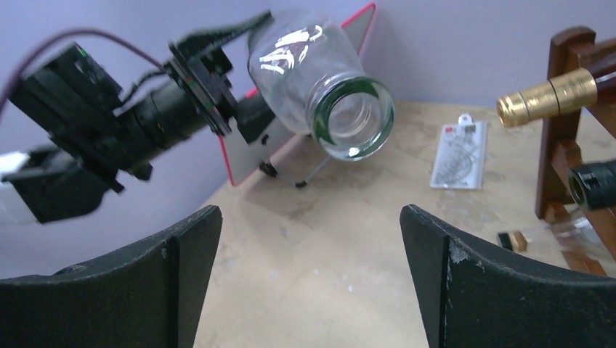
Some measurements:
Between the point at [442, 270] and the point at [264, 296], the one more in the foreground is the point at [442, 270].
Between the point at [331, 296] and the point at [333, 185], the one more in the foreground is the point at [331, 296].
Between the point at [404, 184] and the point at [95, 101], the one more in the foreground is the point at [95, 101].
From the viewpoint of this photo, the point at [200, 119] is 0.303 m away.
